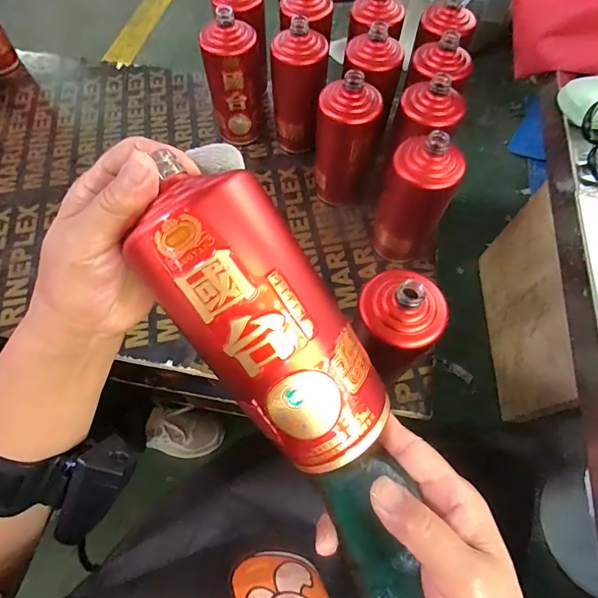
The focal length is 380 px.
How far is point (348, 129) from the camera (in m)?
0.516
